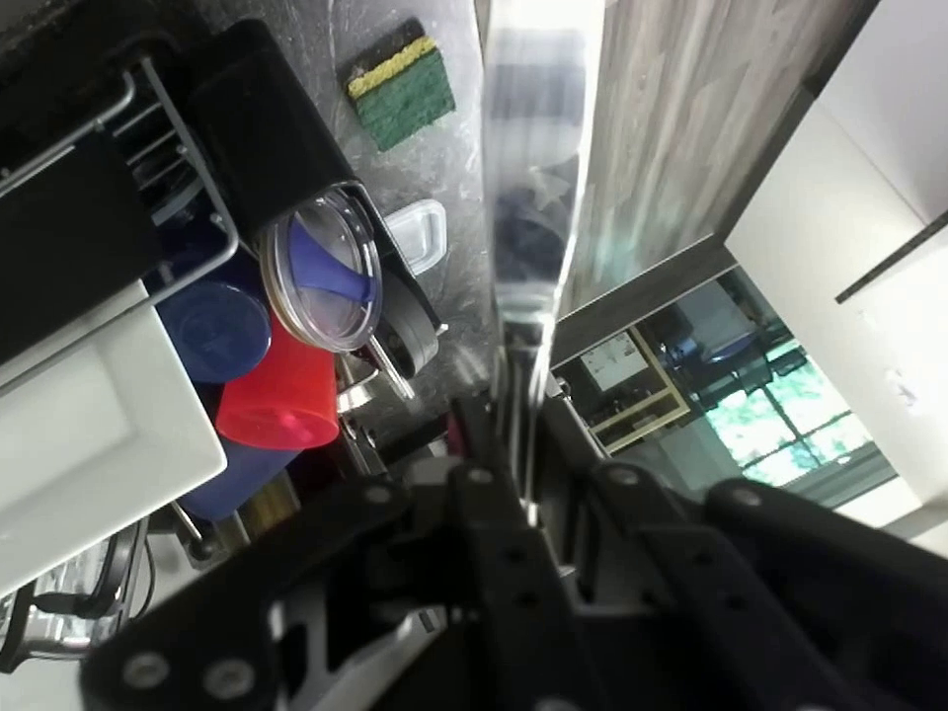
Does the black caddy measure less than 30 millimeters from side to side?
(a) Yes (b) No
b

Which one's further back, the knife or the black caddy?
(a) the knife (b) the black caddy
b

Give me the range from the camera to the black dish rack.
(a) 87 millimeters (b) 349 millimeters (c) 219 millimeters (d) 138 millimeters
b

